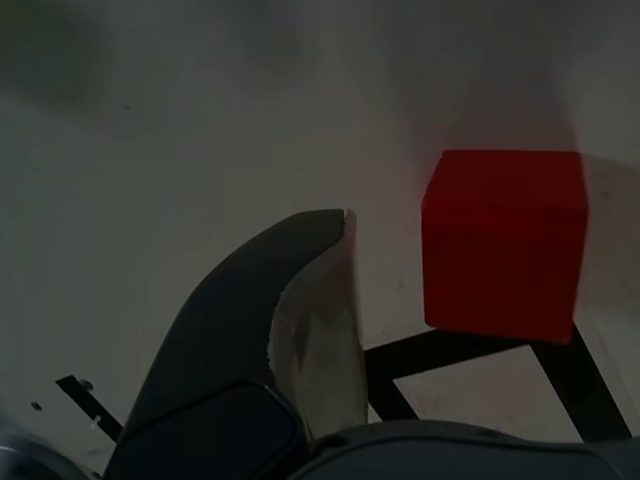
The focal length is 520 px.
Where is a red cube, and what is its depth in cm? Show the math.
Position in the image: (504, 211)
Endpoints: (423, 242), (583, 247)
Apparent span = √((583 - 423)² + (247 - 242)²) = 160 px
Actual span ≈ 3.6 cm
Depth = focal length × actual span / apparent span = 520 × 3.6 / 160 = 11.7 cm
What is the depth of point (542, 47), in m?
0.139
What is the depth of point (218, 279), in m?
0.091
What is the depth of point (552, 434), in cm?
21.2
